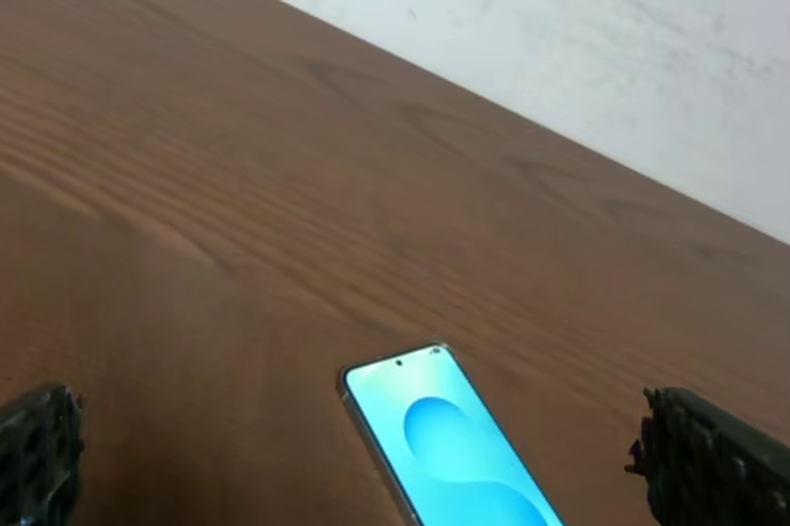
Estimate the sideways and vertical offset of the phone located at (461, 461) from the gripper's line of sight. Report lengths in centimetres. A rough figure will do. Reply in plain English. Move 5 cm right and 15 cm down.
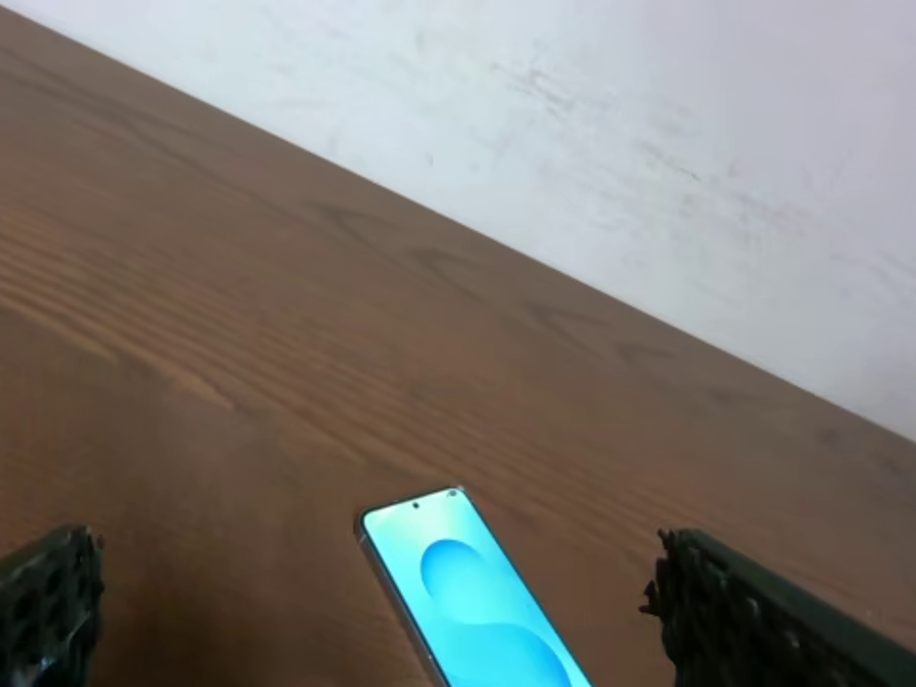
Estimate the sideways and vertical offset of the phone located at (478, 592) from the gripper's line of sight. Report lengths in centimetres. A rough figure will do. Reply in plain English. Move 5 cm right and 15 cm down.
